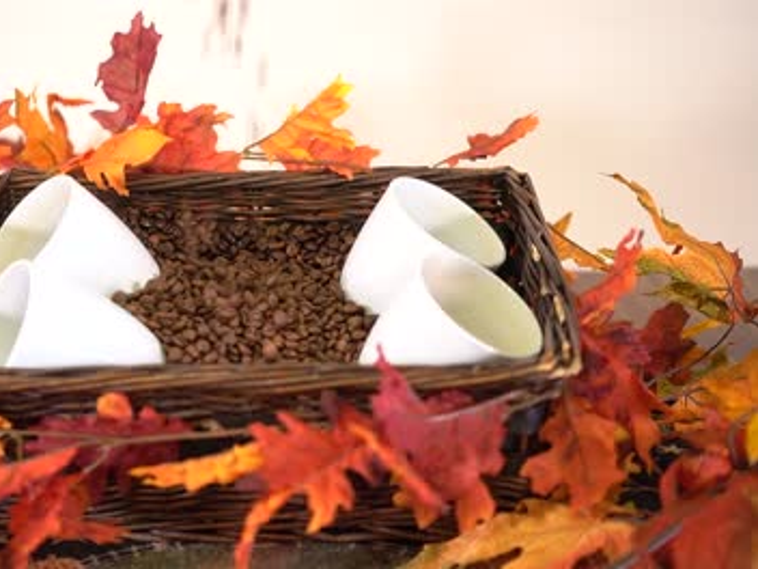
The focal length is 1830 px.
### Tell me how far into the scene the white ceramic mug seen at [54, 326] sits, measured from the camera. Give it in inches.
Depth: 40.8 inches.

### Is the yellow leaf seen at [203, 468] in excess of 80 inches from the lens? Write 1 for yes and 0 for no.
0

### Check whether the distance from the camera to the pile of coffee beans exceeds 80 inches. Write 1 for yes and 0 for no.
0

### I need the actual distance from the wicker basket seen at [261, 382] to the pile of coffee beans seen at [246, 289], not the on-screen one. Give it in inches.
About 7.7 inches, straight-line.

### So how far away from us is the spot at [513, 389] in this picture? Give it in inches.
Close to 38.5 inches.

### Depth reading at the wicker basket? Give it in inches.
Estimated at 38.2 inches.

